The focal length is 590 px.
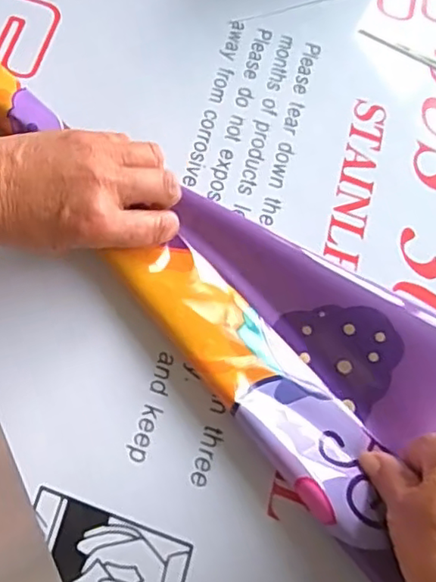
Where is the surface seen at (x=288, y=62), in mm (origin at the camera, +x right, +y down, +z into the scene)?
(50, -168, 423)

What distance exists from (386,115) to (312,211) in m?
0.095

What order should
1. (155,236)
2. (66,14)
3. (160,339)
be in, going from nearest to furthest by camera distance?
1. (155,236)
2. (160,339)
3. (66,14)

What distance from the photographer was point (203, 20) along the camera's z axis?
42.2 centimetres

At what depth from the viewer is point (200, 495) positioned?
1.147 feet

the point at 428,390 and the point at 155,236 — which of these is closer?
the point at 155,236

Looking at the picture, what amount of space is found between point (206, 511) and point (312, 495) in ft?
0.191

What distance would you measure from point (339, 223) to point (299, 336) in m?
0.083

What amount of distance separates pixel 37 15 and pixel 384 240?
0.293 m

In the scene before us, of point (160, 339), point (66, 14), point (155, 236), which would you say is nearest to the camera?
point (155, 236)

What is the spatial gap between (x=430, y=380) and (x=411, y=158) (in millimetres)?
153

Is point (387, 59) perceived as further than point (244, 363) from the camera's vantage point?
Yes

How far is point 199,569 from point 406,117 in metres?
0.321

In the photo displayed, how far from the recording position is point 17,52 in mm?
385

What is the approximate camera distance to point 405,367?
0.368m

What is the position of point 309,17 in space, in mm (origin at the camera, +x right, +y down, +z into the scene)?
(68, -208, 436)

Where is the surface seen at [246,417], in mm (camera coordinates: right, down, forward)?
(13, 67, 343)

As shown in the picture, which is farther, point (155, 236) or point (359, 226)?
point (359, 226)

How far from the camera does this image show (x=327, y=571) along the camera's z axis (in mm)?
351

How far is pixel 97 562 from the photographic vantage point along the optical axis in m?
0.331

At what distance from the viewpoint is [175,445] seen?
0.352 m

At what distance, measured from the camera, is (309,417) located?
0.361 meters

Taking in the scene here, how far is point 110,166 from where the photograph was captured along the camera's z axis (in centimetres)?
30.4
